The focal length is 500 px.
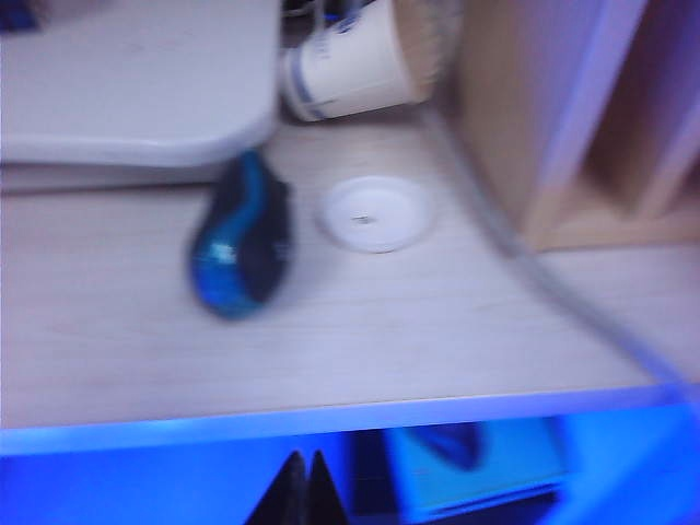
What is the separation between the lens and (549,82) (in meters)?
0.24

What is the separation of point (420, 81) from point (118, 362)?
256 mm

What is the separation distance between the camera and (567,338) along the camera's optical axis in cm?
25.0

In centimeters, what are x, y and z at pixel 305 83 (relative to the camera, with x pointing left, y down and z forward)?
(3.6, -12.6, 35.4)

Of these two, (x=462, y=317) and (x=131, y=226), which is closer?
(x=462, y=317)

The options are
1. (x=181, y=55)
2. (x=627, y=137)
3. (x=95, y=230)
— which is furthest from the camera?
(x=181, y=55)

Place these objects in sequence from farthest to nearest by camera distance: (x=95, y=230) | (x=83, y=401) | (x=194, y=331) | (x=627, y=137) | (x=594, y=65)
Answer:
1. (x=95, y=230)
2. (x=627, y=137)
3. (x=194, y=331)
4. (x=83, y=401)
5. (x=594, y=65)

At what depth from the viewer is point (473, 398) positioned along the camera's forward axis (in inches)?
8.97

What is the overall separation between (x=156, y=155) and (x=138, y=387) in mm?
125

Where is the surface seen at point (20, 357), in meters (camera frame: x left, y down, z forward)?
(0.164, 0.047, 0.244)

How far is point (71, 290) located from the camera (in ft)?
0.90

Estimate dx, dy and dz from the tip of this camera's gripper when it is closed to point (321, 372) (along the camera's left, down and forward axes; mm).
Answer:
(8, 16, 141)

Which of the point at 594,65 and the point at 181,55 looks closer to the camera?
the point at 594,65

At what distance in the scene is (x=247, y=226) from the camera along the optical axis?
0.758 feet

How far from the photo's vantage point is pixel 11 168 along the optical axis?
0.31 meters

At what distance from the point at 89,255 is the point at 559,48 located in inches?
10.75

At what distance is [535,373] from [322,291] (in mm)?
115

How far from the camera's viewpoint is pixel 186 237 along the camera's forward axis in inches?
11.90

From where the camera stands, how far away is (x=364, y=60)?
0.33m

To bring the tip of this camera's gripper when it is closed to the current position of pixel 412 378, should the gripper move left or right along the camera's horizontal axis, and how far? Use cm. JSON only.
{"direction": "right", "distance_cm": 3.6}

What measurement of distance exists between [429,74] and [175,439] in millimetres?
280

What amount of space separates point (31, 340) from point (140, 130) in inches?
4.89

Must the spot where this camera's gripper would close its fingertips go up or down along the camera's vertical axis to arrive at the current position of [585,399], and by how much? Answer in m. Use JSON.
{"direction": "down", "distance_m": 0.028}

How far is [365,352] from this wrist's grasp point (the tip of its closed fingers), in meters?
0.15

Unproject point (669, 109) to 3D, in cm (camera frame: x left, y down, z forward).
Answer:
(-15.5, -7.5, 24.6)

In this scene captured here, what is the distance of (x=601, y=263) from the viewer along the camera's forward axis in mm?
280

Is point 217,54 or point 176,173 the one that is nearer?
point 176,173
